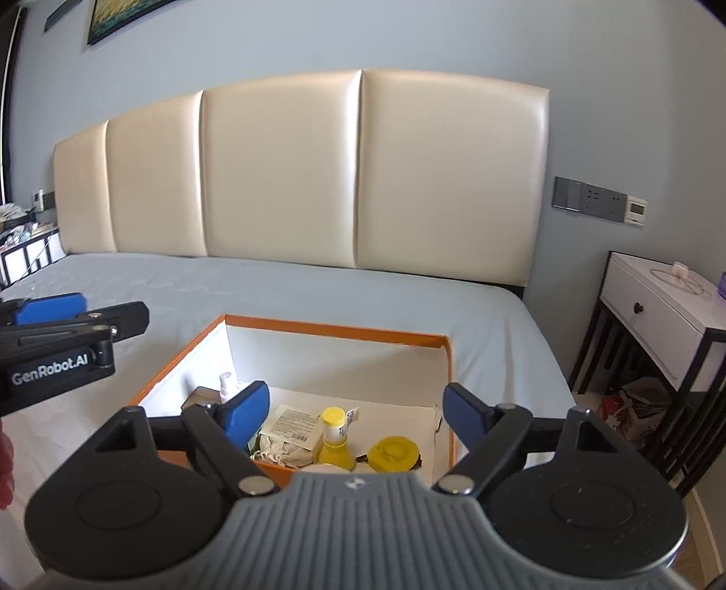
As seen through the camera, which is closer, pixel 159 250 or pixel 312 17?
pixel 312 17

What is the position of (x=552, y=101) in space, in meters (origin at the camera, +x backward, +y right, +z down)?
(-0.613, 0.462, -0.490)

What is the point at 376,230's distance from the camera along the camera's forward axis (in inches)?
29.79

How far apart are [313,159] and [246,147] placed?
178 millimetres

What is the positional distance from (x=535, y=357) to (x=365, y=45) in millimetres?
785

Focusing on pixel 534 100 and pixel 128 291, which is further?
pixel 128 291

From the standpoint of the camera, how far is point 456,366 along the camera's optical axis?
483 mm

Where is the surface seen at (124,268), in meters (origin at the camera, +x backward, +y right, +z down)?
(-0.851, -0.719, -0.114)

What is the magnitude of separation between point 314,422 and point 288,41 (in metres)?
0.886

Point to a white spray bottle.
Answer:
(227,386)

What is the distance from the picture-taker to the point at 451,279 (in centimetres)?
79.5

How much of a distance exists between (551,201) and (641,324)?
0.377 meters

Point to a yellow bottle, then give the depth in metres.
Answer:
[337,443], 0.302 metres

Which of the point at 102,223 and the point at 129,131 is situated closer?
the point at 129,131

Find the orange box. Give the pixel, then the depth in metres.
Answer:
(318, 329), 0.396 metres

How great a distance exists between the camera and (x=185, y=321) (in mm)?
587

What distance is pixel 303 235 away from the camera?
2.629ft

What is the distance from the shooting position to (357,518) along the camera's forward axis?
0.157 feet

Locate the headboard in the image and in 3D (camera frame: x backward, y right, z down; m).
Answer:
(282, 168), at (-0.738, -0.184, -0.321)

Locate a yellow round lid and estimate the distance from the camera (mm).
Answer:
(394, 454), 305 mm

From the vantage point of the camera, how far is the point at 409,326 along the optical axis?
1.939 ft

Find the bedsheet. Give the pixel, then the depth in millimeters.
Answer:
(182,291), 712 millimeters

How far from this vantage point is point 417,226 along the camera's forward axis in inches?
28.75
